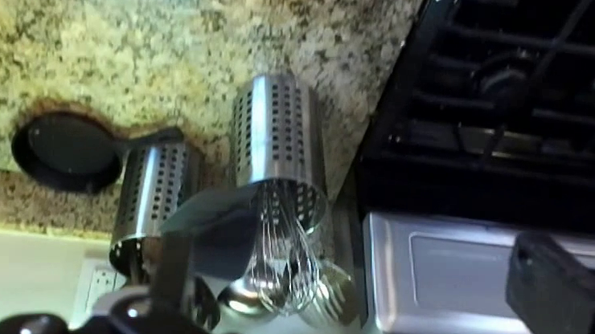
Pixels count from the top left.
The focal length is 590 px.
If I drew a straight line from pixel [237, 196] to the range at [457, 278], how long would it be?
327 millimeters
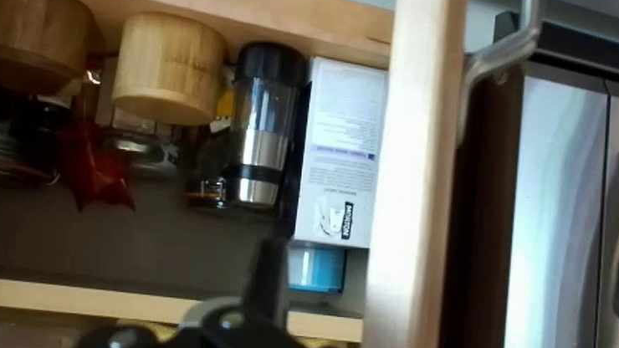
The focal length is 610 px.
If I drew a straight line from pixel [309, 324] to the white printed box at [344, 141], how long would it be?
165 millimeters
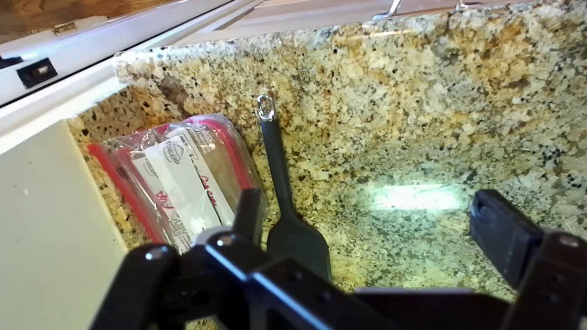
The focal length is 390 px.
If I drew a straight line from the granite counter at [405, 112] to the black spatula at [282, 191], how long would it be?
186 millimeters
